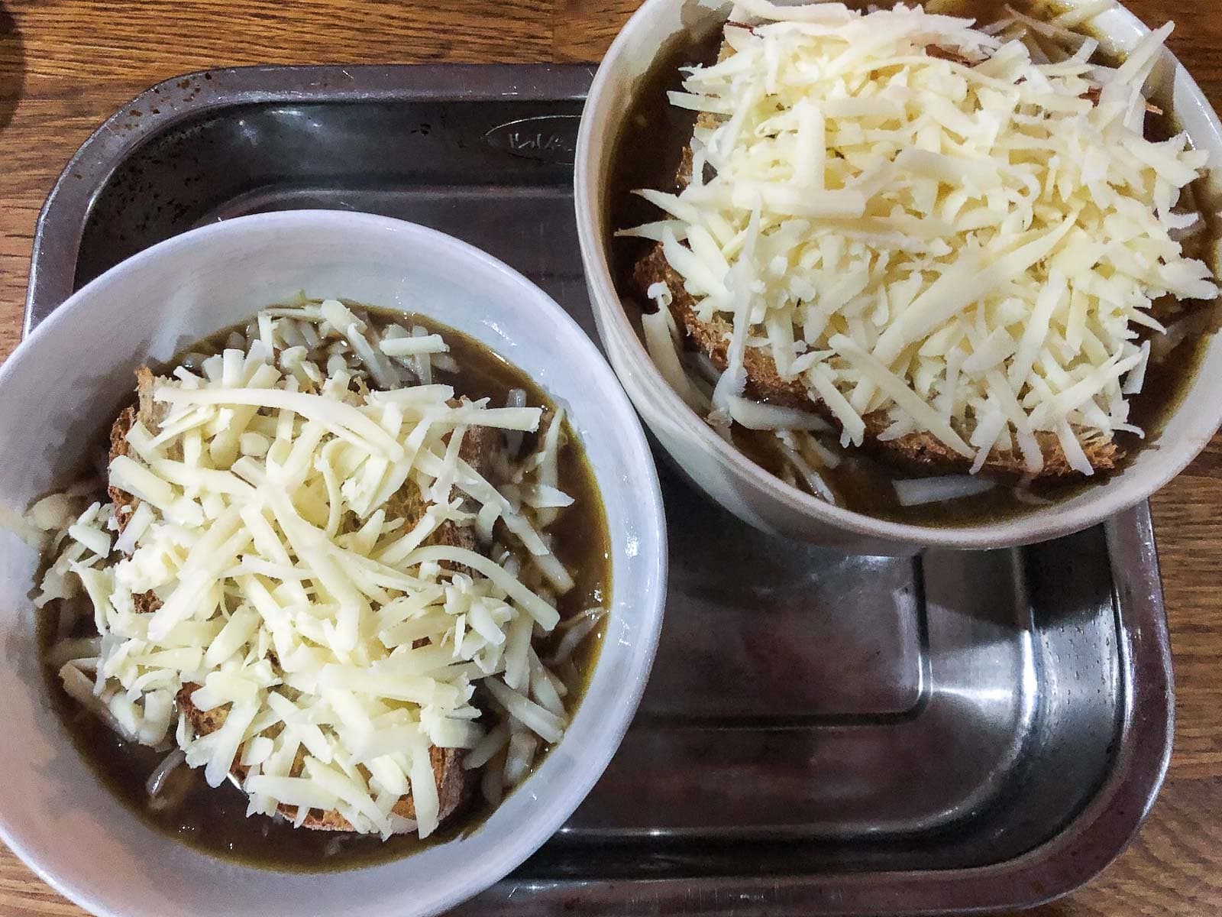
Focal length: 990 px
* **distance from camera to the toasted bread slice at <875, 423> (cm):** 20.7
